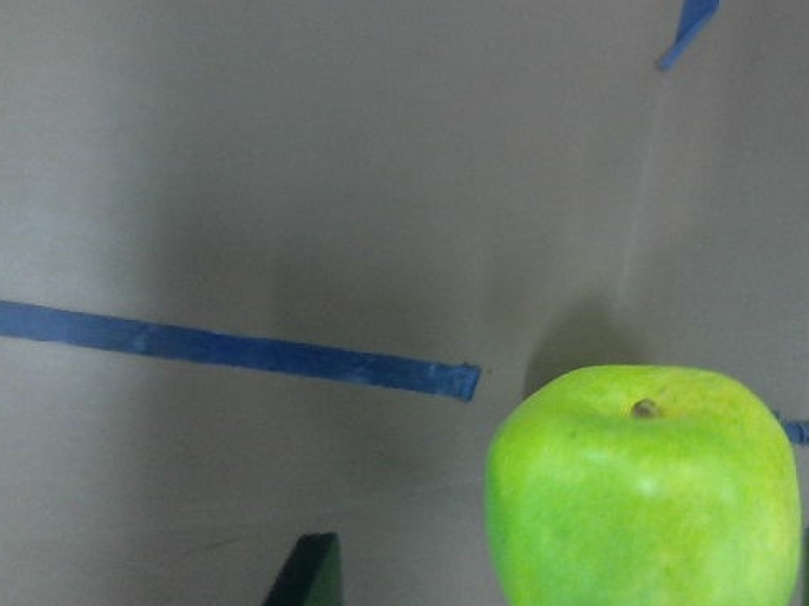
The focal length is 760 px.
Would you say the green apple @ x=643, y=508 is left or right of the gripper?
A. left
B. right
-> B
